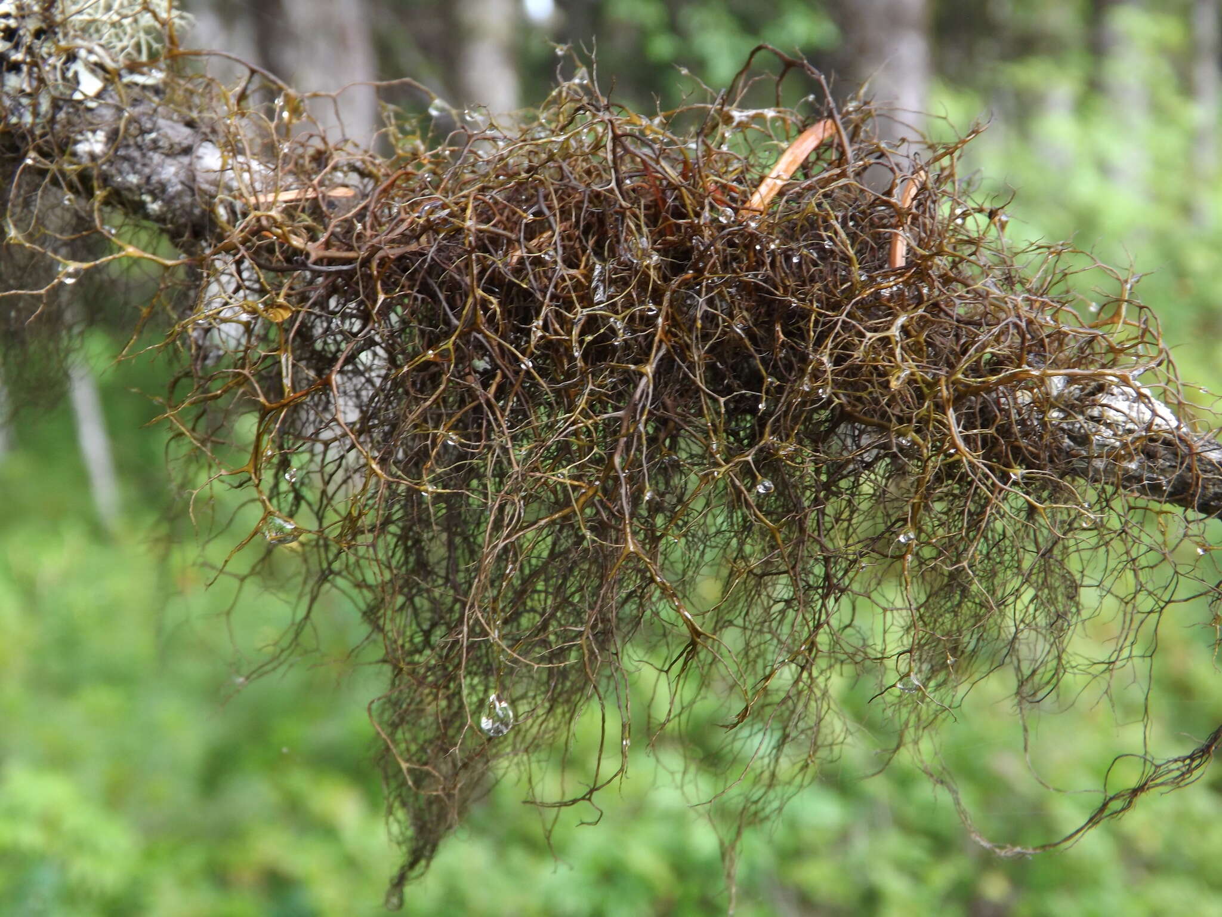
Measured in 3D, the distance from the surface at (x=563, y=286) to the tree trunk in background near (x=93, y=440) is 3.20 m.
Comparing the tree trunk in background near (x=93, y=440) and the surface at (x=1058, y=599), the smaller distance from the camera belongs to the surface at (x=1058, y=599).
The Euclidean distance from the surface at (x=1168, y=244) to the surface at (x=978, y=735) measures 1.88 m.
The range from the camera to the surface at (x=563, y=286) is 1.32 m.
